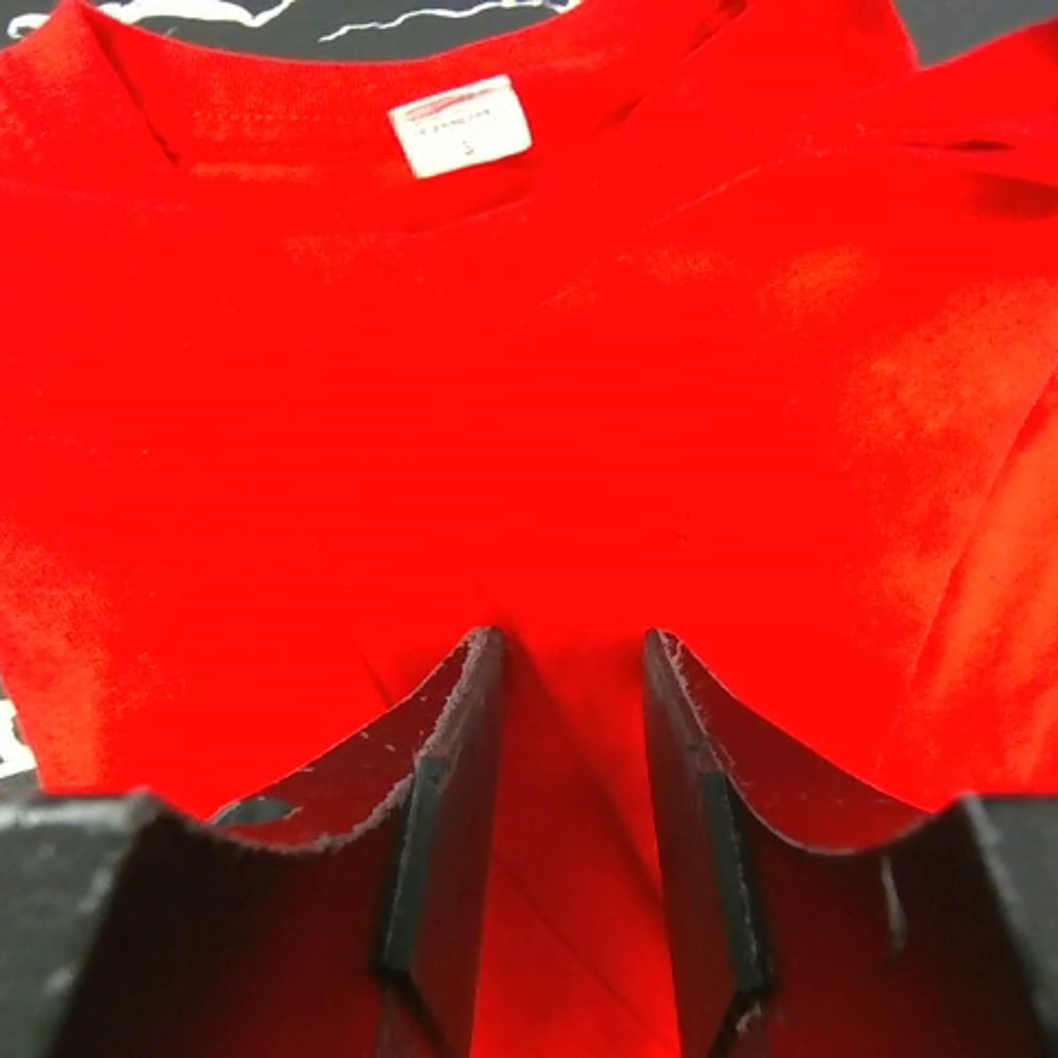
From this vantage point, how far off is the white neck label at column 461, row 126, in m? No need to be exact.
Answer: 0.19 m
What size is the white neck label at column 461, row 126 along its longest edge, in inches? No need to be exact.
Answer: 1 in
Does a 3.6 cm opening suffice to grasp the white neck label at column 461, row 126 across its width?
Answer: yes
